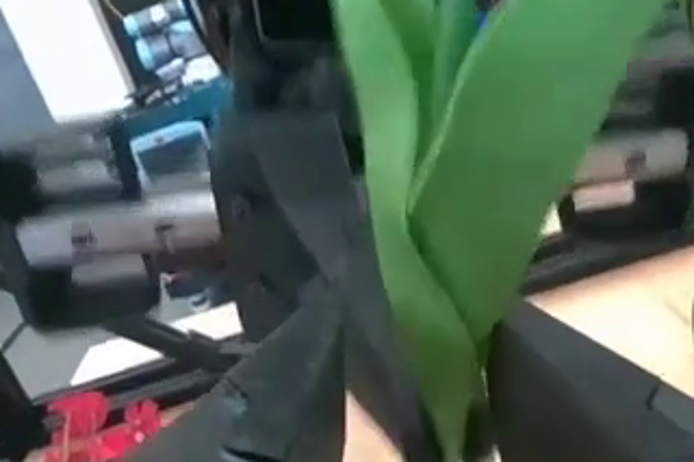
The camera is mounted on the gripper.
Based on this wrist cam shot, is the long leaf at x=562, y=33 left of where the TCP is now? No
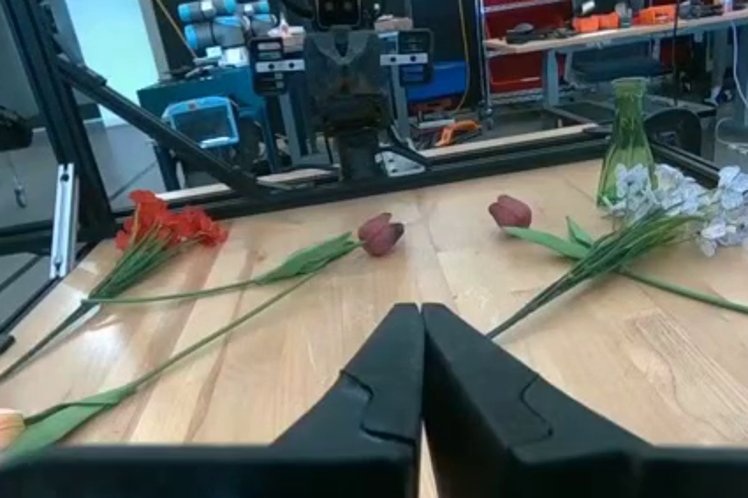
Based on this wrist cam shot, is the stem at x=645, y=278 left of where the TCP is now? No
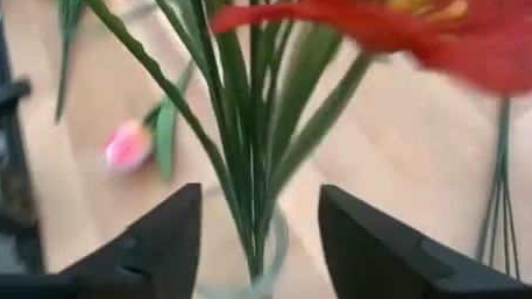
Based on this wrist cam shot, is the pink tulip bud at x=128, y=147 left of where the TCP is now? Yes
